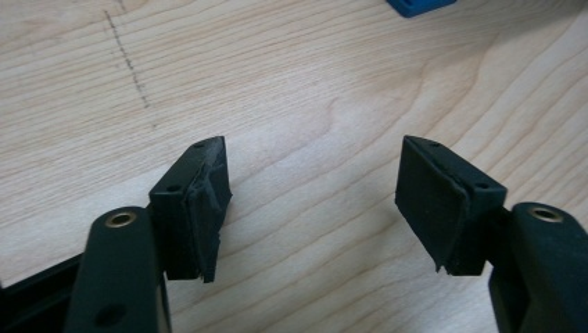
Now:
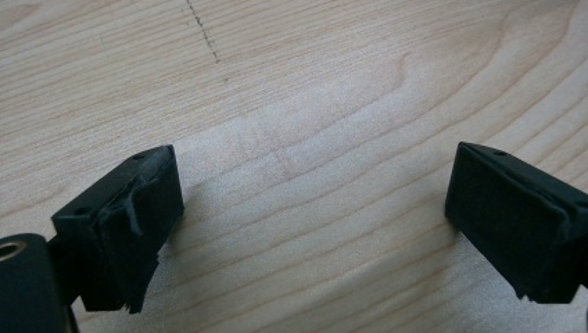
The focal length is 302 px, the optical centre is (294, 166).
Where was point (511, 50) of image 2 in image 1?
[429, 96]
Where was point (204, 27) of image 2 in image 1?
[135, 70]
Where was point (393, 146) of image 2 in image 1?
[319, 191]
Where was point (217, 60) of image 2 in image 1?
[146, 105]
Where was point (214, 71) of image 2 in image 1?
[142, 116]
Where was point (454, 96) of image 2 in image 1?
[378, 140]
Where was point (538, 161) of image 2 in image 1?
hidden
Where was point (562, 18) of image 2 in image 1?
[472, 68]
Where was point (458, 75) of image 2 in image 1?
[382, 120]
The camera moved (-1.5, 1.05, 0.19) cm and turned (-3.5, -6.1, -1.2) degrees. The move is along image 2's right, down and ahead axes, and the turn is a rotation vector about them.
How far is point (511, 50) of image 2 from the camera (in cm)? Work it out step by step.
Same point in image 1: (429, 96)
Lens distortion: small
Corrected for the turn = (429, 96) rotated by (3.5, 6.1, 1.2) degrees = (474, 75)
Shift in x = 474 - 511 = -37 px
Pixels from centre = 474 - 294 = 180 px
Depth = (focal length * move right - pixels from centre * move ahead) / shift = (302 * (-1.5) - 180 * 0.19) / (-37) = (-453 - 34.2) / (-37) = -487.2 / (-37) = 13.2 cm
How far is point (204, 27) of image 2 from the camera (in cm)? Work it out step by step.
Same point in image 1: (135, 70)
Lens distortion: small
Corrected for the turn = (135, 70) rotated by (3.5, 6.1, 1.2) degrees = (173, 52)
Shift in x = 173 - 204 = -31 px
Pixels from centre = 173 - 294 = -121 px
Depth = (focal length * move right - pixels from centre * move ahead) / shift = (302 * (-1.5) - (-121) * 0.19) / (-31) = (-453 - (-22.99)) / (-31) = -430.01 / (-31) = 13.9 cm
